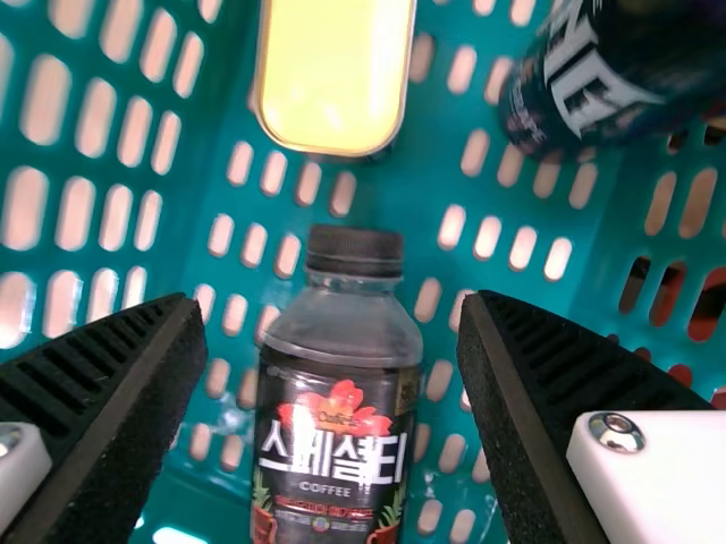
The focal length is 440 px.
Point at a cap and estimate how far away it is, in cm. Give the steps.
Position in the image: (338, 249)
Edges: (307, 246), (401, 256)
Size in pixels = √((401 - 307)² + (256 - 246)²) = 95 px
Real size ≈ 3.6 cm
Depth = focal length · real size / size in pixels = 440 · 3.6 / 95 = 16.7 cm
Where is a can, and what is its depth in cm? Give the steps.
Position in the image: (331, 76)
Edges: (257, 66), (406, 81)
Size in pixels = √((406 - 257)² + (81 - 66)²) = 150 px
Real size ≈ 5.6 cm
Depth = focal length · real size / size in pixels = 440 · 5.6 / 150 = 16.4 cm
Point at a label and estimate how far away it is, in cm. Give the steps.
Position in the image: (336, 424)
Edges: (256, 445), (411, 456)
Size in pixels = √((411 - 256)² + (456 - 445)²) = 155 px
Real size ≈ 5.9 cm
Depth = focal length · real size / size in pixels = 440 · 5.9 / 155 = 16.7 cm
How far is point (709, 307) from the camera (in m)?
0.141
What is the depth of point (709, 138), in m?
0.159
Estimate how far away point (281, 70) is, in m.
0.165
